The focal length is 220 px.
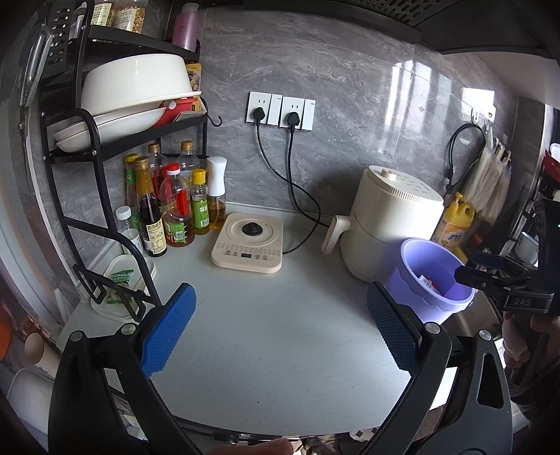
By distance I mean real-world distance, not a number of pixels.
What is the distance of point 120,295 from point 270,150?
504 millimetres

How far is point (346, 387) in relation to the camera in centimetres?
28.4

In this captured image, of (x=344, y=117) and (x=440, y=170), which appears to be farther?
(x=440, y=170)

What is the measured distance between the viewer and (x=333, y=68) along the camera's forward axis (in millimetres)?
443

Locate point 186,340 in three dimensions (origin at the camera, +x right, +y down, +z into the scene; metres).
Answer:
(-0.170, 0.212, 0.326)

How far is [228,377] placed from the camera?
285mm

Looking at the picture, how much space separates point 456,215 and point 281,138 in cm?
64.4

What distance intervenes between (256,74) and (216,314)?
0.58 m

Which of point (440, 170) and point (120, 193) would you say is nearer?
point (120, 193)

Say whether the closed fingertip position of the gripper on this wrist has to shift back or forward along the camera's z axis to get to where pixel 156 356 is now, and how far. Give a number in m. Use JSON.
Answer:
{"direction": "back", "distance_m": 0.067}

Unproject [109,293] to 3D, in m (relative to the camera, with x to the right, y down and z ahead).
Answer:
(-0.357, 0.146, 0.330)

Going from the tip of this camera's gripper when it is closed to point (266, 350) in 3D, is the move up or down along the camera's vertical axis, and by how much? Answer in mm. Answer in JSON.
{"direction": "down", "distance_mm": 192}

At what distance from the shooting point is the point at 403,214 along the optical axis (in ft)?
1.30

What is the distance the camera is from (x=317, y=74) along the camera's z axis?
456 mm

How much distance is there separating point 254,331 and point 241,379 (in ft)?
0.34

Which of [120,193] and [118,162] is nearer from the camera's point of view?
[118,162]

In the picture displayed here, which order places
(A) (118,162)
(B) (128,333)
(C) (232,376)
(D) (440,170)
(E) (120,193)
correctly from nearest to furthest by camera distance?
(B) (128,333), (C) (232,376), (A) (118,162), (E) (120,193), (D) (440,170)

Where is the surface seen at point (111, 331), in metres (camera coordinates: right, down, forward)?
(-0.330, 0.211, 0.287)

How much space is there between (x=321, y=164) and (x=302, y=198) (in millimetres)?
121

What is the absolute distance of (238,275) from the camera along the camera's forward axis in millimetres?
489

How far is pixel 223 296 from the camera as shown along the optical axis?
43.1 centimetres

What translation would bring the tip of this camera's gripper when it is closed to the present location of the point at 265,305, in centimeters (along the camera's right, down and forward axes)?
(-2.9, 13.3, 29.8)

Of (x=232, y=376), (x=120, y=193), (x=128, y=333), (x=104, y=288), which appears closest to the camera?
(x=128, y=333)

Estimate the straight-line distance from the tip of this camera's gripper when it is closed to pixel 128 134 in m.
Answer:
0.28

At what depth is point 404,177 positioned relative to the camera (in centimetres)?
49.4

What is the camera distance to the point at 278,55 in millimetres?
432

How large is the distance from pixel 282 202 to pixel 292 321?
1.221 ft
